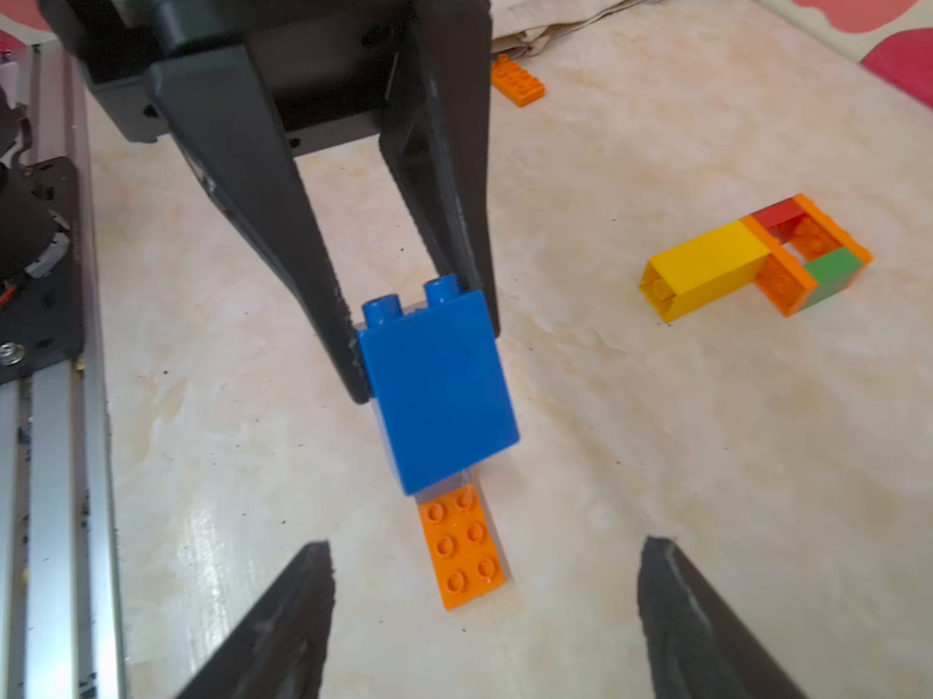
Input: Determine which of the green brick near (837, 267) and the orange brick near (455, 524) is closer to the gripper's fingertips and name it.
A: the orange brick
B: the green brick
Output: A
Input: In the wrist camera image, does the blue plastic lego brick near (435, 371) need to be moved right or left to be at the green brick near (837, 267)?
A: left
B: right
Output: B
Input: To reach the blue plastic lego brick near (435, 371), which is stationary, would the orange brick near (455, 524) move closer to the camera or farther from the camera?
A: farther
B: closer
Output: B
